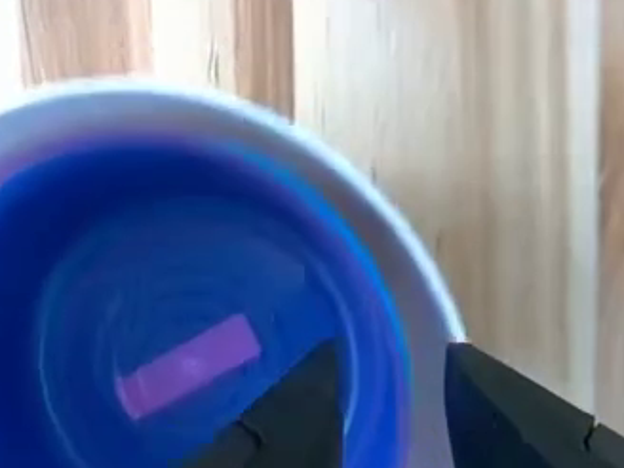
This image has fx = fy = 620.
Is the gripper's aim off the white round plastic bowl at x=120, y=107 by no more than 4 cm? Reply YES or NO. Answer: NO
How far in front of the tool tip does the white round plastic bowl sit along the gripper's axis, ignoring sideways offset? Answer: ~4.4 cm
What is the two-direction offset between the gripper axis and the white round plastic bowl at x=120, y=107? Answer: left: 5.9 cm, then up: 4.4 cm
